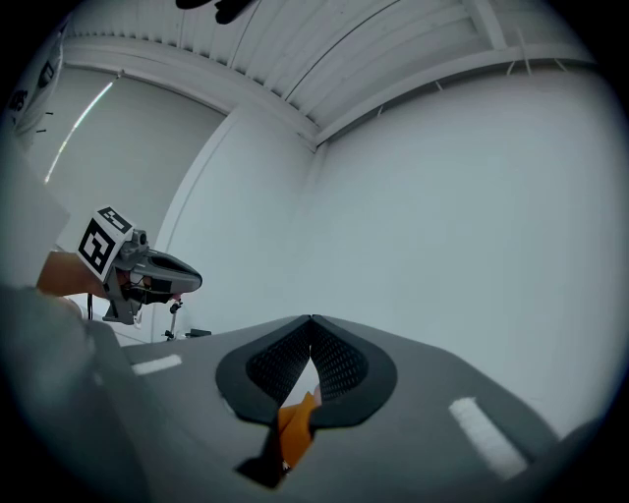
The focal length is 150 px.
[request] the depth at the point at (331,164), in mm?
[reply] 1340
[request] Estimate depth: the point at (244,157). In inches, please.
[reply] 45.5
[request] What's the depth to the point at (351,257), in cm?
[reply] 82.9
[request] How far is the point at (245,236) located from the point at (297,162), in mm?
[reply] 957
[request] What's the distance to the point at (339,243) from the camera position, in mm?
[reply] 933
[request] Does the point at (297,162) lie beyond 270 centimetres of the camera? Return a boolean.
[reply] False
